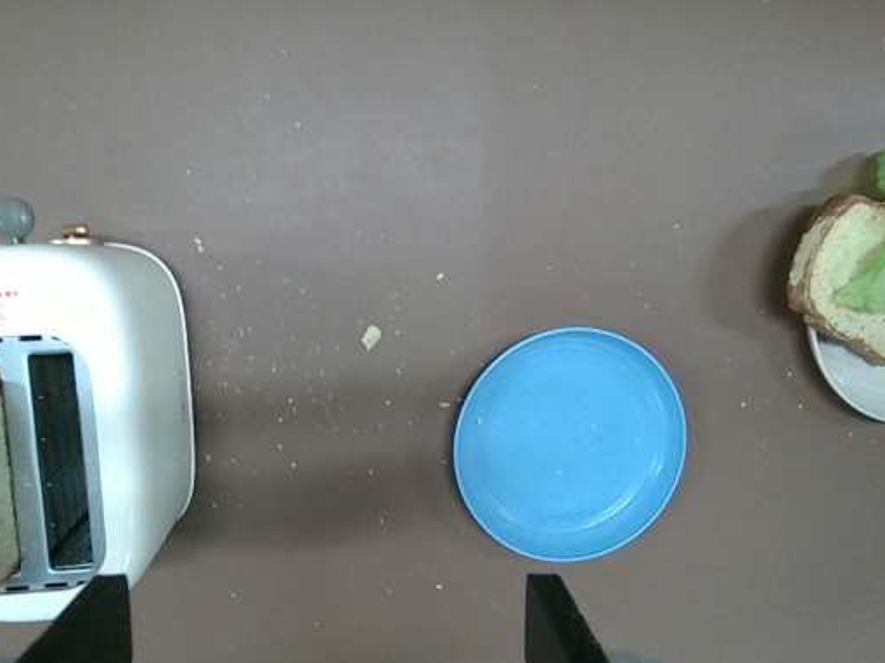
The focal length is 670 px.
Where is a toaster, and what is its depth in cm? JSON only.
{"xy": [77, 314], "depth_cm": 37.4}
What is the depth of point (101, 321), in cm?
37.7
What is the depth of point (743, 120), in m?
0.557
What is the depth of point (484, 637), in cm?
58.6
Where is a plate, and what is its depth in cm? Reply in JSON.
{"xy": [568, 452], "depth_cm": 56.9}
